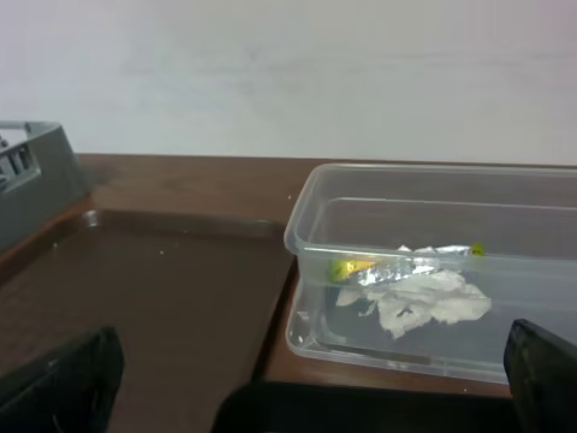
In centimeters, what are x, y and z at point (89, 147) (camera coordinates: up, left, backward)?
(12.1, 34.8, -69.6)

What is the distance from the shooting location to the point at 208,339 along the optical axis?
0.317 metres

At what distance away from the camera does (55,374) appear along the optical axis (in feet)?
0.259

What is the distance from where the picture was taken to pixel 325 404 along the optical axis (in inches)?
8.96

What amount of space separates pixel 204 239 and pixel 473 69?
395 mm

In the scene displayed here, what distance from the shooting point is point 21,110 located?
0.691m

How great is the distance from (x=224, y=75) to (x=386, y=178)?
13.82 inches

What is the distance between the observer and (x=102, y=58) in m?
0.602

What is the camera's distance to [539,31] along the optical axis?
0.445 meters

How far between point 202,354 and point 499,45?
0.481 metres

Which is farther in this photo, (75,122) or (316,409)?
(75,122)

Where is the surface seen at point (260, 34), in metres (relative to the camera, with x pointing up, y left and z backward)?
(0.247, 0.038, -0.528)

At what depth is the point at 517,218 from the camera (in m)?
0.324

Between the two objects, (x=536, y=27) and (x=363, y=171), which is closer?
(x=363, y=171)

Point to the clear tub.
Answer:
(489, 241)

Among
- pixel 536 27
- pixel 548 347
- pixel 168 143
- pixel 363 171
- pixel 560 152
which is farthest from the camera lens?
pixel 168 143

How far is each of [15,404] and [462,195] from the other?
31.9cm

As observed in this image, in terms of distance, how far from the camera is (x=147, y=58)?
585mm
